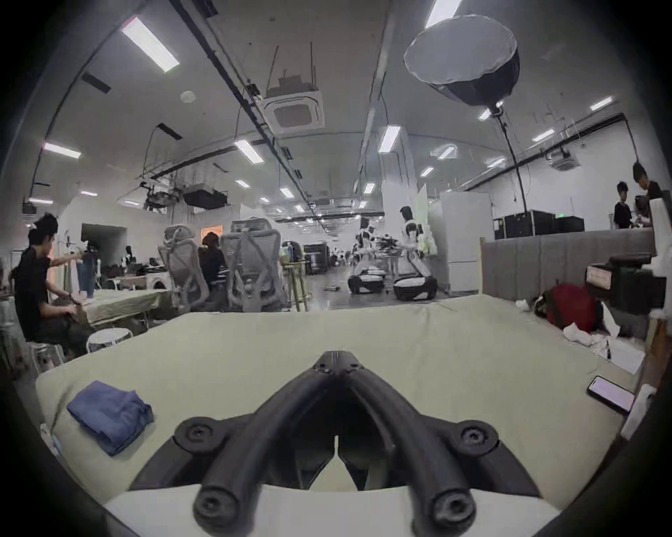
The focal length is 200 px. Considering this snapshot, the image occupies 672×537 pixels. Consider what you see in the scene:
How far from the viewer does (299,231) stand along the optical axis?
747.0 centimetres

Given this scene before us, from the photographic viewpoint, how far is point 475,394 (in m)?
0.293

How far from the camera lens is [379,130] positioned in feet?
17.025

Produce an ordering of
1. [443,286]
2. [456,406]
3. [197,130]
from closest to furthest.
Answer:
1. [456,406]
2. [443,286]
3. [197,130]

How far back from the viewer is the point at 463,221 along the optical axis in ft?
9.240

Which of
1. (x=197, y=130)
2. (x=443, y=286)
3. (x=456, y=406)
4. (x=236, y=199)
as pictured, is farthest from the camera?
(x=236, y=199)

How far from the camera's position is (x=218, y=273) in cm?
160.4

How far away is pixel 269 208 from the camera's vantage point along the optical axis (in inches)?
292.66

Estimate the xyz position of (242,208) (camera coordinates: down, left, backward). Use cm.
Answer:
(-212.6, 330.7, -632.7)

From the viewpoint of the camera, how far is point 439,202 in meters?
3.078

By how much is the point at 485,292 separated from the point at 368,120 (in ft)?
15.920

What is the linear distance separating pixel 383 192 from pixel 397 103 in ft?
9.069

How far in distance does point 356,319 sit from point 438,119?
6.552 m

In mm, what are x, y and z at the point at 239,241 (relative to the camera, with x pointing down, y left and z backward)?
(-205, 727, -1367)

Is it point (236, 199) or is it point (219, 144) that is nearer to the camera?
point (219, 144)

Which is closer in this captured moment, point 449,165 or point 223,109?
point 223,109

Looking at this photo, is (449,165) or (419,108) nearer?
(419,108)

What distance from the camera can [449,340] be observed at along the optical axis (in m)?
0.567

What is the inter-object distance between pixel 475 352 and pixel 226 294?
1.781m

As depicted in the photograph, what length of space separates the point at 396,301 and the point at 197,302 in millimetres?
2689

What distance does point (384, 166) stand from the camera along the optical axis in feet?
18.961

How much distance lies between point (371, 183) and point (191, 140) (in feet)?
20.396

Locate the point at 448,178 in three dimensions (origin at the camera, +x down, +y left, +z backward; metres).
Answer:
(-3.359, -4.159, -6.165)
